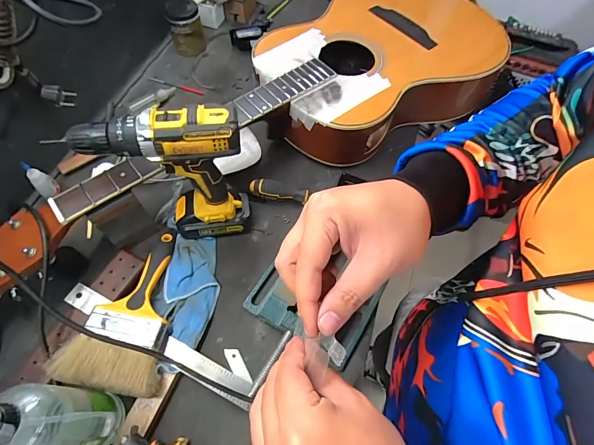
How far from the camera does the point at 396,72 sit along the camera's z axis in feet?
1.947

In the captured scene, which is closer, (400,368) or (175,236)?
(400,368)

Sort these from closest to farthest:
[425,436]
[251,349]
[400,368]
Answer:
[425,436], [400,368], [251,349]

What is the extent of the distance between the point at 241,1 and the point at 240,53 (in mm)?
130

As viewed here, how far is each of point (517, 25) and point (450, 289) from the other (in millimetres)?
1043

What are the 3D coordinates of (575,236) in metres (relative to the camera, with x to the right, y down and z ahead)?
(0.159, 0.008, 0.199)

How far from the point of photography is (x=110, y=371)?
412mm

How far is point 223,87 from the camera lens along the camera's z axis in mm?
732

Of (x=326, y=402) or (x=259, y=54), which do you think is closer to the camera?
(x=326, y=402)

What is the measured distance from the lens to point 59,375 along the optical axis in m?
0.407

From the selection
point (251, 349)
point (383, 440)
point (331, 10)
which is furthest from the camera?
point (331, 10)

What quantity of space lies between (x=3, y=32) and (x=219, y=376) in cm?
47.1

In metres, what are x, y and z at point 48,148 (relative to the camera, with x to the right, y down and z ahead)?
(-0.405, -0.121, 0.566)

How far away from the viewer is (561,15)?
3.284 feet

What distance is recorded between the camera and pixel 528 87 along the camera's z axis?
330 millimetres

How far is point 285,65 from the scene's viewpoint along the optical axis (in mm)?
598

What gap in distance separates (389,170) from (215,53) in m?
0.476

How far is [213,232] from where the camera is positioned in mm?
545

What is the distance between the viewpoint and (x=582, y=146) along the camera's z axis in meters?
0.217

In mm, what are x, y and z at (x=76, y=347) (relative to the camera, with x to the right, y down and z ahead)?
(-263, 150, 415)

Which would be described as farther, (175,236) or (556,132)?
(175,236)

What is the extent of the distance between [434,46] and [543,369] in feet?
2.003

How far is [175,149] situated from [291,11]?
63.9 centimetres
